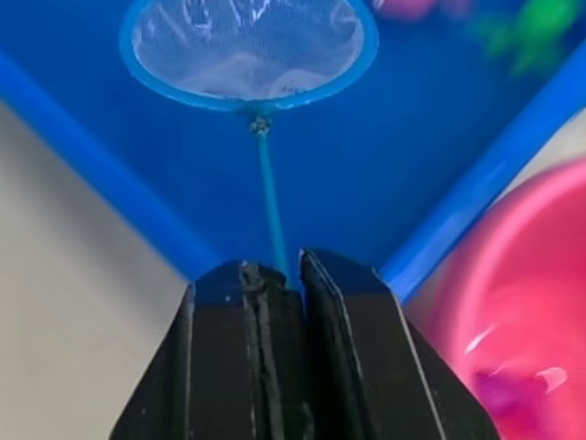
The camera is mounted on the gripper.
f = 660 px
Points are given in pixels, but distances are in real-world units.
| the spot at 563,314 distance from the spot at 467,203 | 0.071 m |
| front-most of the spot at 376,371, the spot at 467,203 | the spot at 376,371 |
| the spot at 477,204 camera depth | 0.176 m |
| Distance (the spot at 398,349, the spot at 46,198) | 0.227 m |
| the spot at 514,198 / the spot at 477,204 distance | 0.009 m |
